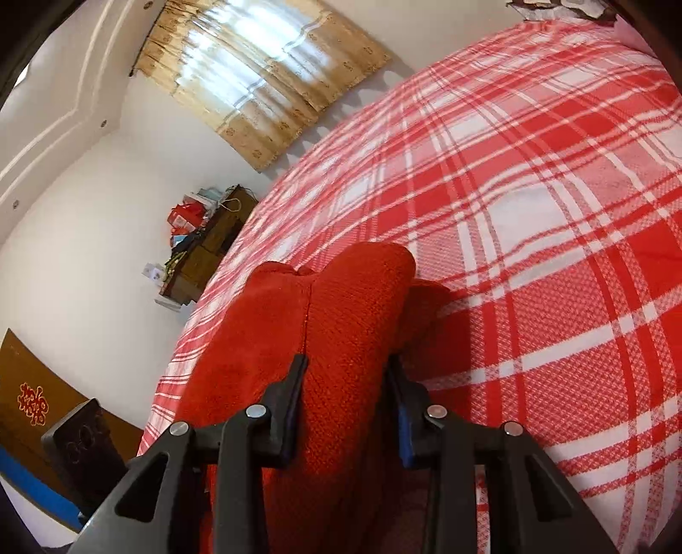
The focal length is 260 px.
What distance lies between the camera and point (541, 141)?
0.128 metres

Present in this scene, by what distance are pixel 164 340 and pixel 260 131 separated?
1.955 metres

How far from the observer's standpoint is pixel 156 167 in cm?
210.4

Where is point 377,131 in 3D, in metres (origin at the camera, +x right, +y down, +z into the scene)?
(0.070, -0.329, 0.456)

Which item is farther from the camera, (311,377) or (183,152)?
(183,152)

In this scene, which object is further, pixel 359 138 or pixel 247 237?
pixel 247 237

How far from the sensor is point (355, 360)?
95mm

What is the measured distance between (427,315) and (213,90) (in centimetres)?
241.9

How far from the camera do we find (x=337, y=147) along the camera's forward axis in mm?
652

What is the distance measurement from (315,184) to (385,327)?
1.644ft

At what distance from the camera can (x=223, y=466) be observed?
52 mm

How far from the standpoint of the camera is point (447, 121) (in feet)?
0.832

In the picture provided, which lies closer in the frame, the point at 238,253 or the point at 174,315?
the point at 238,253

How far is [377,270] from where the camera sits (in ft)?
0.397

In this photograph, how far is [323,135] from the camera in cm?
179.3

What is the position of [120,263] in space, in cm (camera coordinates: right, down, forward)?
(-200.6, -27.7, 171.9)

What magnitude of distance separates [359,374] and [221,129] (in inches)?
97.06

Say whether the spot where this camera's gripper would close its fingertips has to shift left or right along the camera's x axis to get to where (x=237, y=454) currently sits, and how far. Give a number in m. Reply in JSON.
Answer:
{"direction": "left", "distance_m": 0.029}

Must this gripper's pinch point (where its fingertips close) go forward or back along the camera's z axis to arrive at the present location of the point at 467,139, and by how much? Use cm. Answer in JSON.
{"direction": "forward", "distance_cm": 7.2}

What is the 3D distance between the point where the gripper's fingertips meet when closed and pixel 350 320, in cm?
3.3

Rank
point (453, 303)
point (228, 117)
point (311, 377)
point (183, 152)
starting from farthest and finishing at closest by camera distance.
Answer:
point (183, 152) > point (228, 117) > point (453, 303) > point (311, 377)

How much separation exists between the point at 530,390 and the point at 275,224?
58.7cm

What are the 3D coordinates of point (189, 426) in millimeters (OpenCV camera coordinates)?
(-49, 43, 66)

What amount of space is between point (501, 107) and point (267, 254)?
435 millimetres

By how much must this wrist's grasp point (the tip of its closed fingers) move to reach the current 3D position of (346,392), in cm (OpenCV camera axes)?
(0.0, -0.2, -4.1)

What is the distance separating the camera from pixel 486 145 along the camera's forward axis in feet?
0.574

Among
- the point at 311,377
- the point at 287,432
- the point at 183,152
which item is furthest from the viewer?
the point at 183,152
